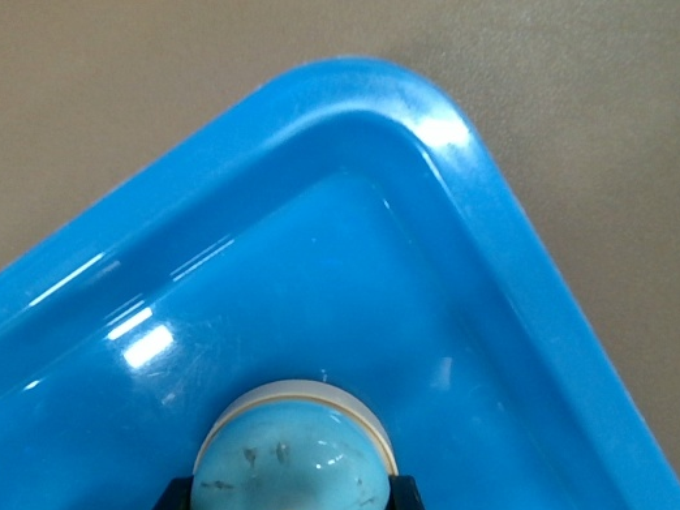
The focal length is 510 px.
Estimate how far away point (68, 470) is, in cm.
17.2
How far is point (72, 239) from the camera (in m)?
0.13
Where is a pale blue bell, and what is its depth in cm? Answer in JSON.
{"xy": [287, 502], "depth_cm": 13.0}
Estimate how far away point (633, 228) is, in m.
0.15
